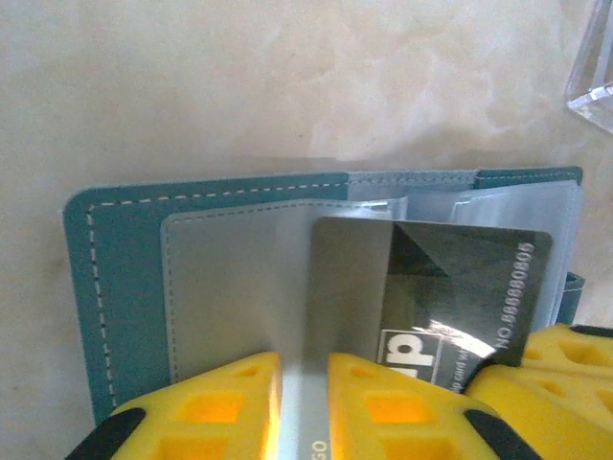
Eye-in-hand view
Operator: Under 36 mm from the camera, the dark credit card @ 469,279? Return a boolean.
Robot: False
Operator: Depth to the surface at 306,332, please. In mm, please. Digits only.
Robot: 92
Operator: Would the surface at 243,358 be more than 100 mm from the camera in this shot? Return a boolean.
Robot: False
